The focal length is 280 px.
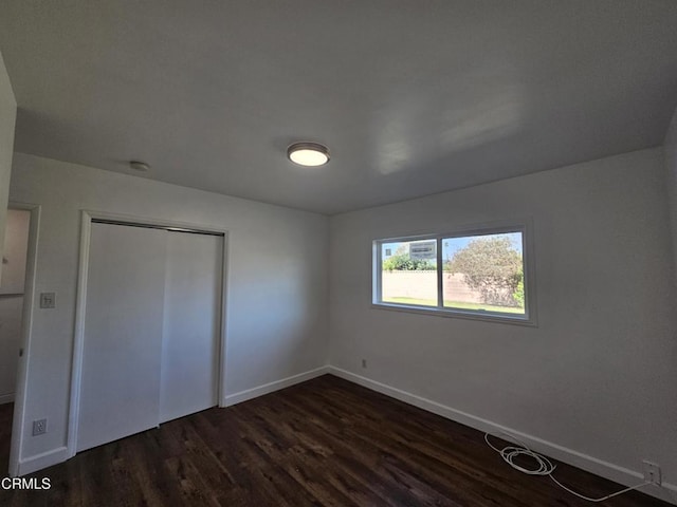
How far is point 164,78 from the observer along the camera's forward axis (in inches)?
53.4

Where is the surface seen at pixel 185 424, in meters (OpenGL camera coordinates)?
(-1.60, -1.78, -2.89)

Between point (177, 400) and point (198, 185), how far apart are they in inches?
93.0

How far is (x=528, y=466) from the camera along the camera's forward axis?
2.27 meters

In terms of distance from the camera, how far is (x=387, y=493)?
6.53ft

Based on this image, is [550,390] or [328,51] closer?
[328,51]

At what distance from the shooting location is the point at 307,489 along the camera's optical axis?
6.65 feet

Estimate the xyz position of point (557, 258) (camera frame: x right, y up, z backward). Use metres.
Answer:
(1.92, -0.04, -2.43)

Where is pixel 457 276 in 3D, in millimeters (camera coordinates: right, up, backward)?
(1361, -260, -3168)

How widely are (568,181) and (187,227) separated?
148 inches

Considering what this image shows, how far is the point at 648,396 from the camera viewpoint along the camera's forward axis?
6.61 feet

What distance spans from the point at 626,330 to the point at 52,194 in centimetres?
471

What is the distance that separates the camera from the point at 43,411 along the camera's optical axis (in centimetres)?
222

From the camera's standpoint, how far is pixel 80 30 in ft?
3.59

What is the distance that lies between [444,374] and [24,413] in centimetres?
373

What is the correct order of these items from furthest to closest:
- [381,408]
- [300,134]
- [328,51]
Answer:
[381,408] → [300,134] → [328,51]

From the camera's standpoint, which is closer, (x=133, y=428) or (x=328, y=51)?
(x=328, y=51)

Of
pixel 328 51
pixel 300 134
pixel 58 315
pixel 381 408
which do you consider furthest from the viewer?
pixel 381 408

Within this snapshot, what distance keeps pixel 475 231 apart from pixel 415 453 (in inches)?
87.6

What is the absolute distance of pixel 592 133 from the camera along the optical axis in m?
1.86

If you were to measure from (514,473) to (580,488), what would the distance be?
415 millimetres

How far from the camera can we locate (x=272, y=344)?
12.3ft

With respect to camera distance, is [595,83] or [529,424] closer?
[595,83]
